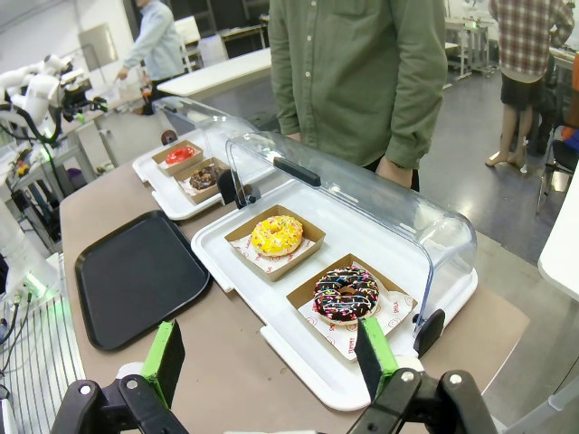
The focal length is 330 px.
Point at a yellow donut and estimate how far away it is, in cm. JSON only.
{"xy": [276, 235], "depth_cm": 56.8}
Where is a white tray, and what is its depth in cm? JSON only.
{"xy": [332, 377], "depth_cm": 37.8}
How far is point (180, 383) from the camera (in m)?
0.414
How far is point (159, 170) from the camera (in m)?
0.941
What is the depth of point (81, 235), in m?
0.761
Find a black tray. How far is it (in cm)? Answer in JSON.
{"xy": [139, 273], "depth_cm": 60.8}
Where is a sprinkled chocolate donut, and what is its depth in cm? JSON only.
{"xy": [346, 293], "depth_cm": 44.0}
